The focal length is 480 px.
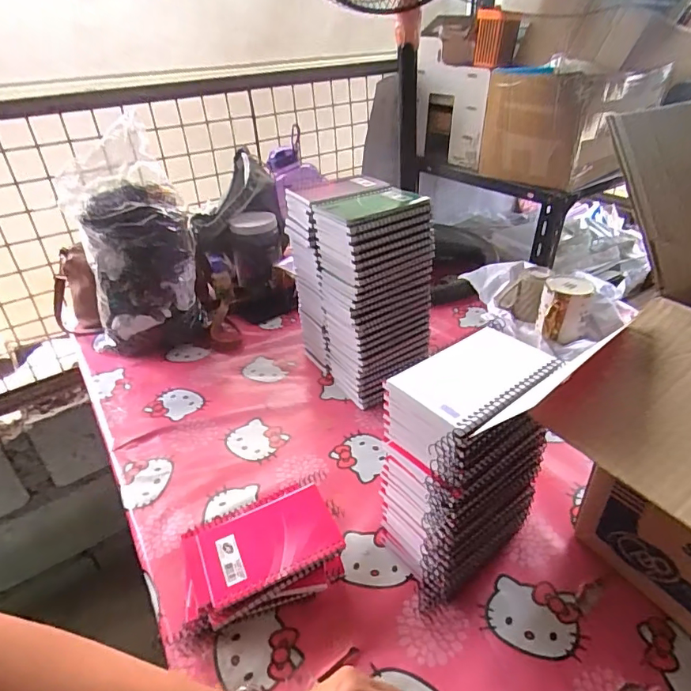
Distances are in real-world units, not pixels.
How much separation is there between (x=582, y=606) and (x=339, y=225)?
1.535 feet

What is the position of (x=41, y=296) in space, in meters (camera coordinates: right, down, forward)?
(-0.618, -0.100, 0.974)

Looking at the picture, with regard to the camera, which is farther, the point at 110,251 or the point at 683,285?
the point at 110,251

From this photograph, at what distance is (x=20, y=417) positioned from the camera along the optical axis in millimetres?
1036

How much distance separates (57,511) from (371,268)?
0.99 m

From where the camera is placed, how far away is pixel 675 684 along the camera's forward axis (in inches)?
15.79

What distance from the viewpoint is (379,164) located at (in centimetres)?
131.5

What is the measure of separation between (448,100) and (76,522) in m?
1.35

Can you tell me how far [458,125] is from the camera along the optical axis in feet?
3.97

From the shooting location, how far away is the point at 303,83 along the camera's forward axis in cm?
108.9

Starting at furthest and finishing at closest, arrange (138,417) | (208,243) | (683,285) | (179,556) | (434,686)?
(208,243) > (138,417) > (179,556) > (434,686) > (683,285)

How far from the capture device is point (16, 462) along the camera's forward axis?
1.02 meters

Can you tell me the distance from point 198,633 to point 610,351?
43.6cm

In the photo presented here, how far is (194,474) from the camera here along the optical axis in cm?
61.6

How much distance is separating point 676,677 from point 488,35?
1.19 metres

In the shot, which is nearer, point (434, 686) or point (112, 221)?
point (434, 686)

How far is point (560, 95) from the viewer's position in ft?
2.94

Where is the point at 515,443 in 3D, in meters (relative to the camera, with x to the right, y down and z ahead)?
(0.149, 0.086, 0.420)

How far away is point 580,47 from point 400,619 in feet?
3.53

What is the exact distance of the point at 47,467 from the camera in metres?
1.07

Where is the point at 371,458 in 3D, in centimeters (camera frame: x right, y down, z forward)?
(3.5, 14.8, 62.5)

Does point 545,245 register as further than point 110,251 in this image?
Yes

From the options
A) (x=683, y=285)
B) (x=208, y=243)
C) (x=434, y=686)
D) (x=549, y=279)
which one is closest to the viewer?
(x=683, y=285)
